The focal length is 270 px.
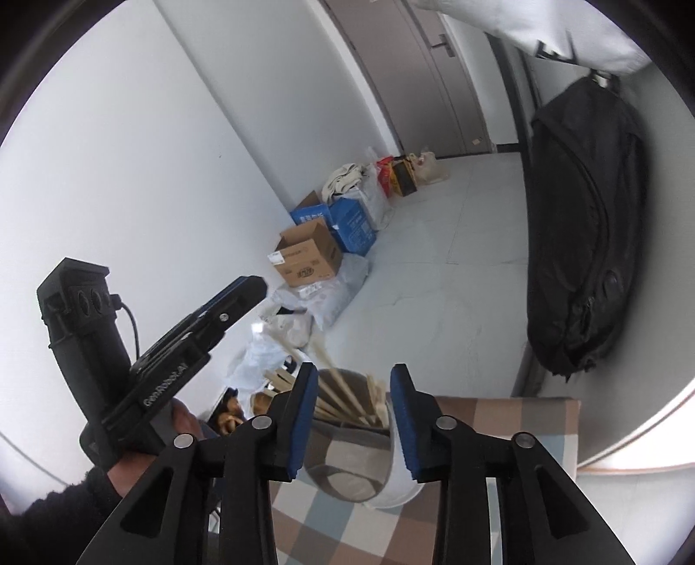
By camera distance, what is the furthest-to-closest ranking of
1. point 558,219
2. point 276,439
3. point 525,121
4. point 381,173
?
point 381,173, point 525,121, point 558,219, point 276,439

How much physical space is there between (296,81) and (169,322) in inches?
56.88

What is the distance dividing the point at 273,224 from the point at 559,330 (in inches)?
45.50

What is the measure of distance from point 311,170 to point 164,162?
0.804 metres

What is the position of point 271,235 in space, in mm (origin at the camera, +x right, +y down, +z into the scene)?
(-370, -305, 1154)

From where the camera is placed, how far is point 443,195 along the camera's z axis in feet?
4.769

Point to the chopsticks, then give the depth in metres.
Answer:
(347, 391), 0.228 metres

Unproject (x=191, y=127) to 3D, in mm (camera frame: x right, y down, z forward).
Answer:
(-650, -705, 759)

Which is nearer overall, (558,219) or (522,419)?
(558,219)

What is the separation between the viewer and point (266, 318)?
3.622 feet

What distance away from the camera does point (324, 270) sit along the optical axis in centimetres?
110.4

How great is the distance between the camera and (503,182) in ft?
4.278

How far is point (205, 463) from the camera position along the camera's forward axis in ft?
0.210

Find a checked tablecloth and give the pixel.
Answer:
[500,431]

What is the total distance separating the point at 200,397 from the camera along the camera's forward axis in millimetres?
917

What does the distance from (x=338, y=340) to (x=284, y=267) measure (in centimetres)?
38.4

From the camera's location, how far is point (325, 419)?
23.5cm

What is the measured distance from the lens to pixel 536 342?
36.6cm

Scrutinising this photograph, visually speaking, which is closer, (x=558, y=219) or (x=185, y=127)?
(x=558, y=219)
